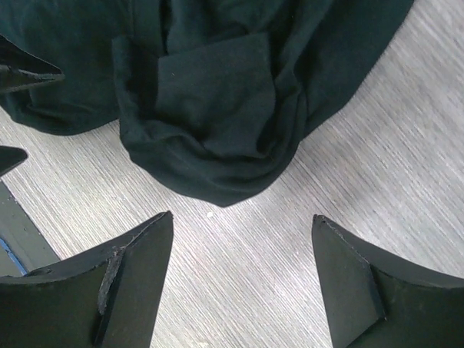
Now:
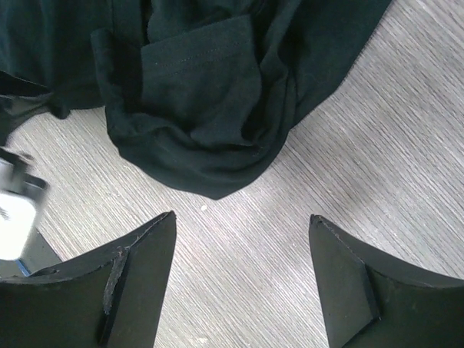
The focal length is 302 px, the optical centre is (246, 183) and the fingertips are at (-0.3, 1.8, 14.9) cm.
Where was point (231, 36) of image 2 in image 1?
[248, 52]
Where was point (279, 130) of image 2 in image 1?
[290, 143]
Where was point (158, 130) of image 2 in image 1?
[172, 138]
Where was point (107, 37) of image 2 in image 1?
[128, 44]
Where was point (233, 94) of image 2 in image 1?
[247, 107]
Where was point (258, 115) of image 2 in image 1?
[270, 128]
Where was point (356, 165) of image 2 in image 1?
[361, 179]
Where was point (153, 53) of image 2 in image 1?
[170, 64]
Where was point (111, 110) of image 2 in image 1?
[126, 116]
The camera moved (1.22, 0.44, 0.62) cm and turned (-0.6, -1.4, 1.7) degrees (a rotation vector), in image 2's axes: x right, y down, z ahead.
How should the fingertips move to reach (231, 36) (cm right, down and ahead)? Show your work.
Match in image 1: (248, 52)
Lens distortion: small, but there's too little parallax to triangulate reliably
Depth by eye ≈ 17.7 cm
Right of the camera = (x - centre x) * depth / focal length = (231 - 246) * 17.7 / 302 = -0.9 cm
Down from the camera = (y - centre y) * depth / focal length = (36 - 183) * 17.7 / 302 = -8.6 cm
Offset = (right, down, depth) - fingertips = (-0.9, -8.6, 17.7) - (-0.3, 1.8, 14.9) = (-0.6, -10.4, 2.8) cm
Between the fingers? no
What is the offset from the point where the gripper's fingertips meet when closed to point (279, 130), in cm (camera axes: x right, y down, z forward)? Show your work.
Match in image 1: (290, 143)
Lens distortion: small
With the camera's turn undone = (290, 143) rotated by (0.6, 1.4, -1.7) degrees = (296, 138)
Parallax in x = 296 - 279 = 17 px
Pixels from centre = 296 - 246 = 50 px
Depth = (focal length * move right - pixels from centre * move ahead) / parallax = (302 * 1.22 - 50 * 0.62) / 17 = (368.44 - 31) / 17 = 337.44 / 17 = 19.8 cm
Right of the camera = (x - centre x) * depth / focal length = (279 - 246) * 19.8 / 302 = 2.2 cm
Down from the camera = (y - centre y) * depth / focal length = (130 - 183) * 19.8 / 302 = -3.5 cm
Offset = (right, down, depth) - fingertips = (2.2, -3.5, 19.8) - (-0.3, 1.8, 14.9) = (2.5, -5.3, 4.9) cm
Between the fingers? no
